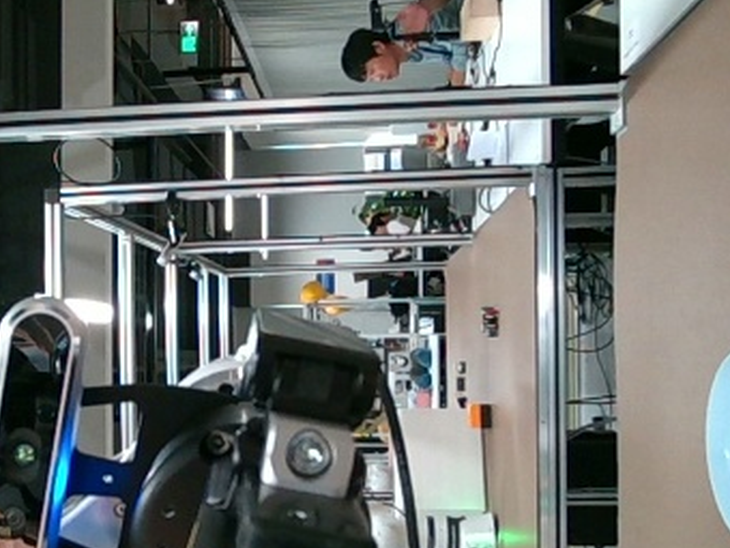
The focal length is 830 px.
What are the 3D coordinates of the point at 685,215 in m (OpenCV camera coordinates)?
(0.372, -0.065, 1.038)

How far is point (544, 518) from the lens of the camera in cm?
201.1

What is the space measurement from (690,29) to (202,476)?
0.942 m

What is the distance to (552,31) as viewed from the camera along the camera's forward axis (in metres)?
2.175

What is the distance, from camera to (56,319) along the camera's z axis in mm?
275

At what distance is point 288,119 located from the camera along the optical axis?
1.285m

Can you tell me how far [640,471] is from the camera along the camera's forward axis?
119.3cm

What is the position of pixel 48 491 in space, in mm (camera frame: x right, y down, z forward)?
(-105, 72, 261)

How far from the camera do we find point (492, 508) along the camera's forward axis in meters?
2.718

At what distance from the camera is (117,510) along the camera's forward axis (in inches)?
11.16

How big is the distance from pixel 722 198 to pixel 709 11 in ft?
0.688

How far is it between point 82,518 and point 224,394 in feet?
0.224

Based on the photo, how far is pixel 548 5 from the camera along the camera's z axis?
7.153 ft

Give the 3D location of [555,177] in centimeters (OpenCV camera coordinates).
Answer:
(42.1, -21.3, 196.9)

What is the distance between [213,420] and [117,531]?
0.057 m

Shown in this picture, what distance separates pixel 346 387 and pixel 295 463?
0.90 inches

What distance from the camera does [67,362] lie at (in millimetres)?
267

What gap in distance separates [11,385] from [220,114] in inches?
41.59
